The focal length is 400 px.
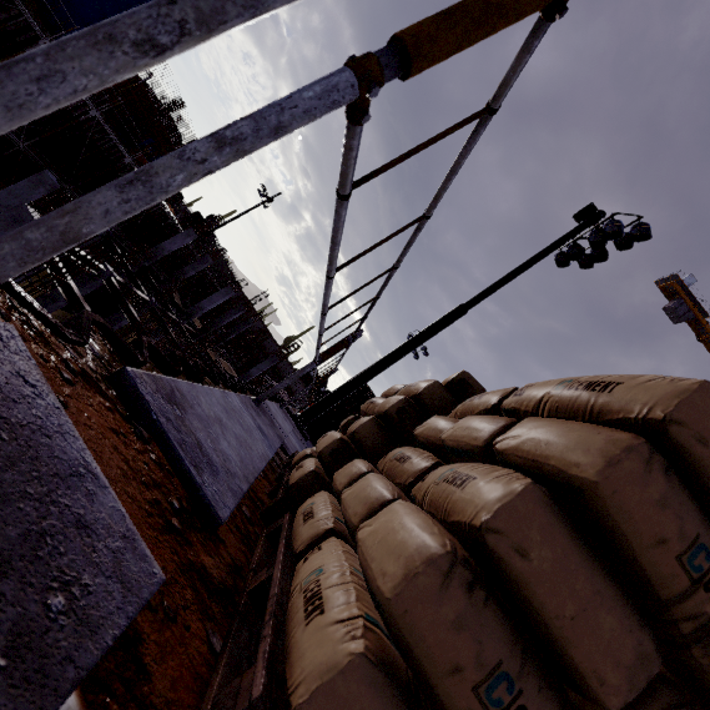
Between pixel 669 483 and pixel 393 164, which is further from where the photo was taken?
pixel 393 164

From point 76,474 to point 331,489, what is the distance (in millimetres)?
1452

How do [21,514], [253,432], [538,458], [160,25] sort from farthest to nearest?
[253,432]
[538,458]
[21,514]
[160,25]

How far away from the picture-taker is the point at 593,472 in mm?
727

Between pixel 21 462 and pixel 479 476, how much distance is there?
833 mm

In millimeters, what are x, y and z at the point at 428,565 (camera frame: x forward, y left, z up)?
(681, -123, -351)

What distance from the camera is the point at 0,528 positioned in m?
0.52

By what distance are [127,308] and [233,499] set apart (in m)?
18.4

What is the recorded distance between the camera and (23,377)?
749 mm

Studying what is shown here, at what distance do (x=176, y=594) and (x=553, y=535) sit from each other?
79 cm

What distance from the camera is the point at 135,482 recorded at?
1.03 m

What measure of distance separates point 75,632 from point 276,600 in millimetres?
544

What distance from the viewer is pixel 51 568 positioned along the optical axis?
556 mm

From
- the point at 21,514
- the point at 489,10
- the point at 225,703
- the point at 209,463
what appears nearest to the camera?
the point at 21,514

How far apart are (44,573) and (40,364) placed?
0.58 metres

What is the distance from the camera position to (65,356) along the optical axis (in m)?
1.08

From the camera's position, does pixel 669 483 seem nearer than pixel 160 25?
No

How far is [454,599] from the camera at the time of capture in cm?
67

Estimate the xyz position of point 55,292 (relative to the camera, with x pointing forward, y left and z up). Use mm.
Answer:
(16619, 12555, 2635)

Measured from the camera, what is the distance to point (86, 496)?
717 mm

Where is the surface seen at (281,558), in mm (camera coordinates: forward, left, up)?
(1261, 228, -627)

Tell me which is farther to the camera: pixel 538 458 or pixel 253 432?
pixel 253 432

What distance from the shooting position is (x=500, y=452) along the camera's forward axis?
39.3 inches
